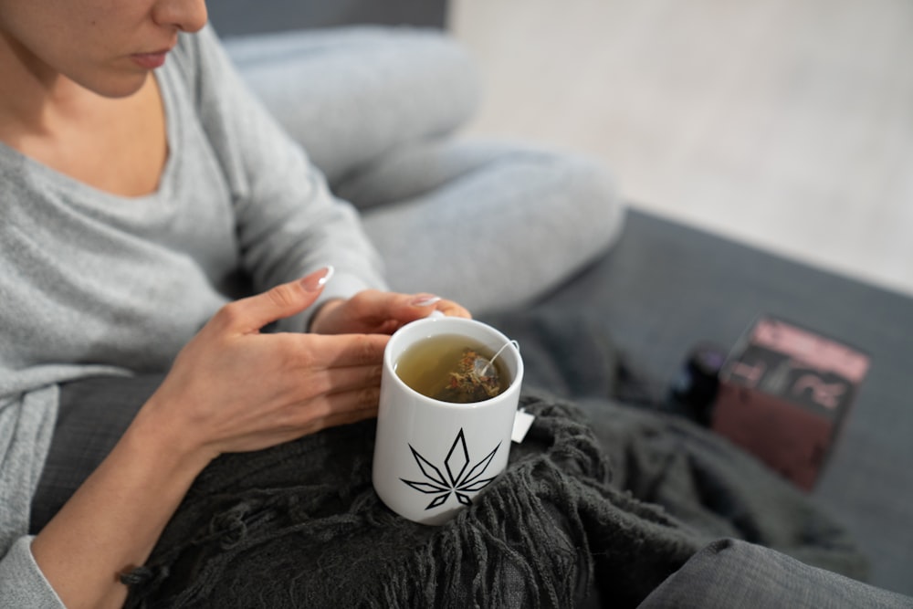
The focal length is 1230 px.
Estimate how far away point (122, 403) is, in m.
0.807
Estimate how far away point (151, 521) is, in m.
0.754
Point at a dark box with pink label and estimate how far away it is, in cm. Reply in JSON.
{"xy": [787, 395], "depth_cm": 100.8}
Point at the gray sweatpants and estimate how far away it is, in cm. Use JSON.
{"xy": [430, 166], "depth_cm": 122.1}
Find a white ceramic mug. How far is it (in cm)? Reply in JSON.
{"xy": [440, 430], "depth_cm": 69.1}
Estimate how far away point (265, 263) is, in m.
0.979
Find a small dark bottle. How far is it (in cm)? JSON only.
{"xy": [697, 383], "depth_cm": 103.2}
